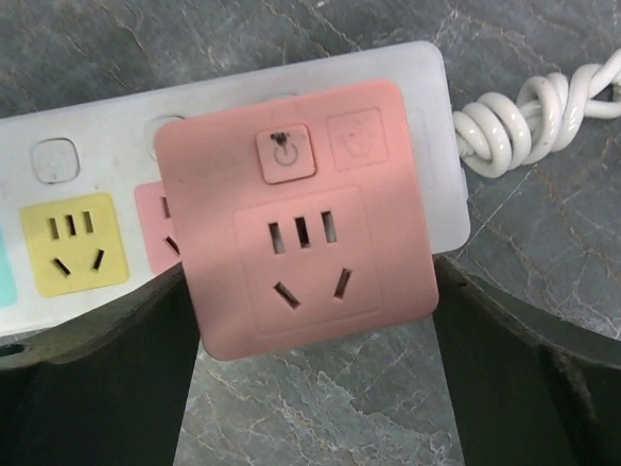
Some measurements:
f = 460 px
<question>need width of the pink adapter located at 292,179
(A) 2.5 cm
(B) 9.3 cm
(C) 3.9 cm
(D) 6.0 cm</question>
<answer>D</answer>
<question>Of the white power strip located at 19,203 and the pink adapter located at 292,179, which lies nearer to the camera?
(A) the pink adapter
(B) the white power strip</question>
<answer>A</answer>
